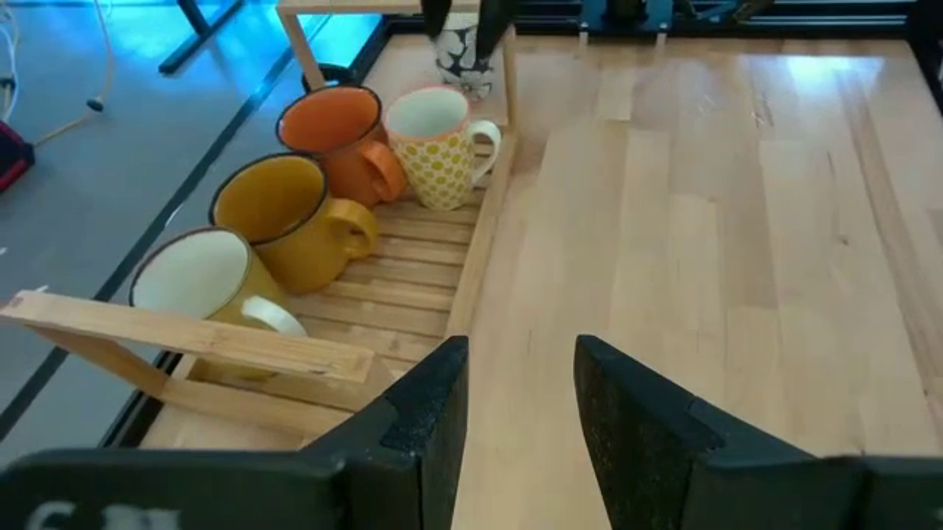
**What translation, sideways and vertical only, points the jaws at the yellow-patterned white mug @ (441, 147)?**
left by 4.4 centimeters, up by 1.0 centimeters

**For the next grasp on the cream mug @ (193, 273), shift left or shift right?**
left

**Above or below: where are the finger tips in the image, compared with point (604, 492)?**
above

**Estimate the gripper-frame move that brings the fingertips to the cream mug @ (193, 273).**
left by 23.2 centimeters, down by 7.3 centimeters, forward by 25.0 centimeters

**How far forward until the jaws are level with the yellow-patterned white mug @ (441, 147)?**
about 36.7 centimeters

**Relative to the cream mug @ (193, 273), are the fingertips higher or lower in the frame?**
lower

